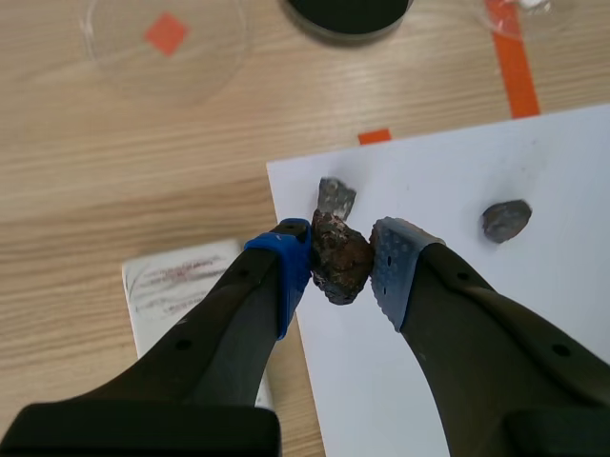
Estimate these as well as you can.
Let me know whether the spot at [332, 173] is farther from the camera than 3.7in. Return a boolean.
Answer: true
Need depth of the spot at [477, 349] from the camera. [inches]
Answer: 3.5in
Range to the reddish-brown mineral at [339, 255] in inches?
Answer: 5.1in
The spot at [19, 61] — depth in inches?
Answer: 8.0in
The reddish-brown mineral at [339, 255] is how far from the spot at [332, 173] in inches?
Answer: 3.9in
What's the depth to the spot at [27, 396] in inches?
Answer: 7.5in
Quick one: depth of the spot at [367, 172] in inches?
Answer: 8.7in
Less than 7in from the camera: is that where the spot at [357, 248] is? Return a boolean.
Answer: true
